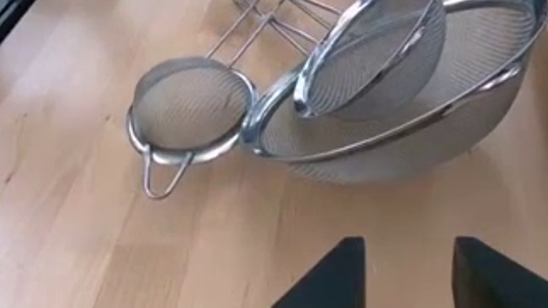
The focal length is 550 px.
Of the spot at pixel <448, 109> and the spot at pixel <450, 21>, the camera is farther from the spot at pixel <450, 21>.
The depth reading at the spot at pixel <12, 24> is 56.6 centimeters.
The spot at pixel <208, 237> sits 32.5 centimeters from the camera.
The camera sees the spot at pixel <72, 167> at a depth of 39.6 centimeters.
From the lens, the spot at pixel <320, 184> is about 33.3 centimeters away.
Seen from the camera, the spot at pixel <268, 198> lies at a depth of 33.6 centimeters.
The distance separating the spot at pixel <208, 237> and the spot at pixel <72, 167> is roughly 12.5 centimeters.
